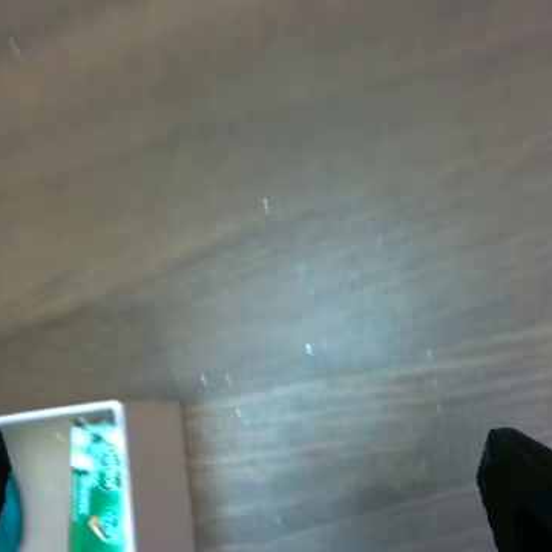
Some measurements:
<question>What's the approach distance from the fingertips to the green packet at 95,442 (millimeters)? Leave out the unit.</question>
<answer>176</answer>
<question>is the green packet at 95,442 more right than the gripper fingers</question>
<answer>No</answer>
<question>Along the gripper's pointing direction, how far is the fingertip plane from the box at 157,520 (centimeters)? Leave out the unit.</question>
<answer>11.5</answer>
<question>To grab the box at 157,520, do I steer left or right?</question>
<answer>left</answer>
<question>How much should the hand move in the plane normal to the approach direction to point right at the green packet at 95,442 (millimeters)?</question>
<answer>93 left; 163 down</answer>
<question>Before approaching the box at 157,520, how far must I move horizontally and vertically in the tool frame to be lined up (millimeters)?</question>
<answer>43 left; 160 down</answer>
